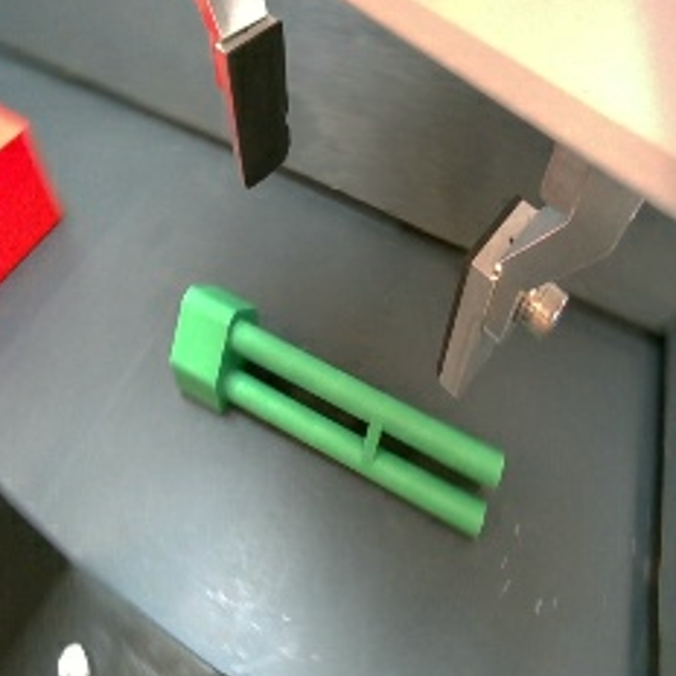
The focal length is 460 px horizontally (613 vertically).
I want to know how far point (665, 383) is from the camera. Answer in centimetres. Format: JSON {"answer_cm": 22.9}
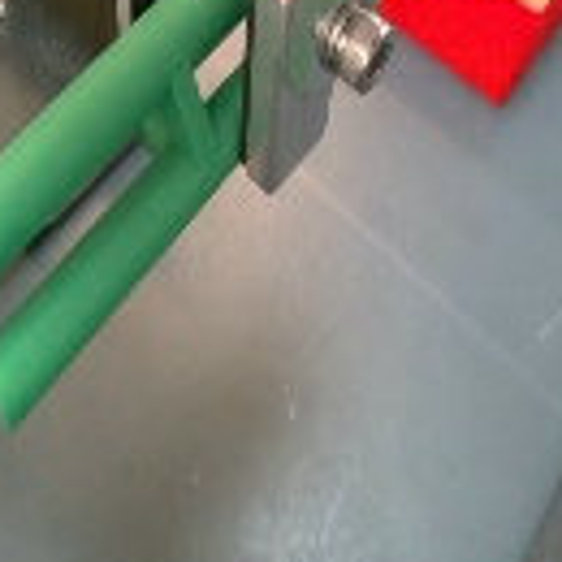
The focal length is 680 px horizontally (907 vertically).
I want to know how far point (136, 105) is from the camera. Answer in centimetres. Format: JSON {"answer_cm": 12.3}
